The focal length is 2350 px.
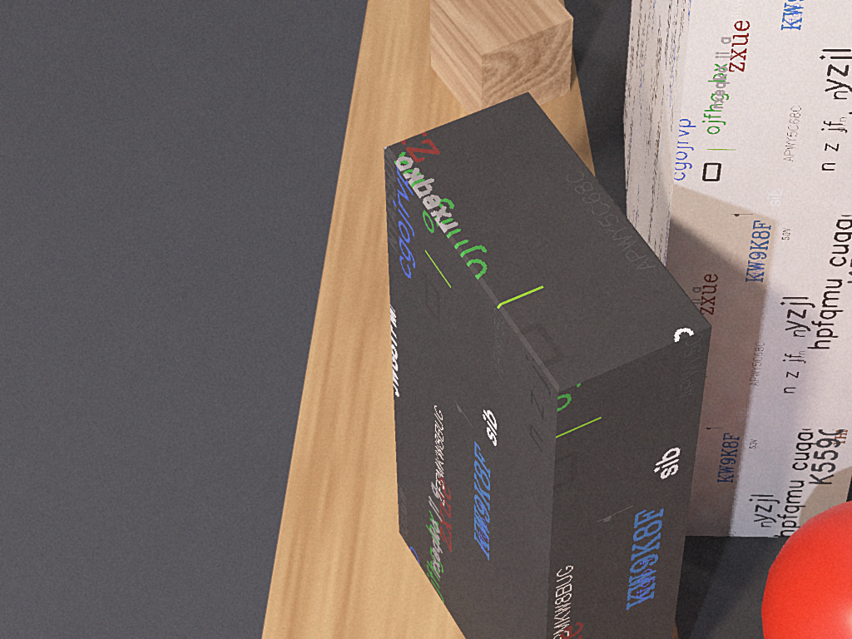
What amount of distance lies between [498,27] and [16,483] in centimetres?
110.3

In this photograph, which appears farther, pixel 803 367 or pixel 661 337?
pixel 803 367

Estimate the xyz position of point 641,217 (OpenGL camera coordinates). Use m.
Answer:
(0.061, 0.029, -0.665)

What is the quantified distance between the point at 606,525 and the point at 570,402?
55 mm

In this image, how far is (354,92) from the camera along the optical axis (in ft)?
2.537

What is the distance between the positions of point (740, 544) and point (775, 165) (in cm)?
15.2

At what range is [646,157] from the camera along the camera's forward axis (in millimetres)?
646

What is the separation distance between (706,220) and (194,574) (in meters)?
1.203

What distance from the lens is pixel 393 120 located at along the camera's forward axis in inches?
30.05

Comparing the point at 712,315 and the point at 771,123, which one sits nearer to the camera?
the point at 771,123

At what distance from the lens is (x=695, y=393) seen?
0.521 meters

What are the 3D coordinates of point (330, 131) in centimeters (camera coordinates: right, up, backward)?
(-8.1, 16.1, -200.1)

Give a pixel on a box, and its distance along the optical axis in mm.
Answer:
(537,385), 504 mm

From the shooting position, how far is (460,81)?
760mm

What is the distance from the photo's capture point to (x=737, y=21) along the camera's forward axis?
1.660ft

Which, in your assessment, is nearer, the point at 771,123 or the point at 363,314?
the point at 771,123

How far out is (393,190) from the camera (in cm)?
54.4

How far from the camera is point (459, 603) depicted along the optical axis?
2.064 feet
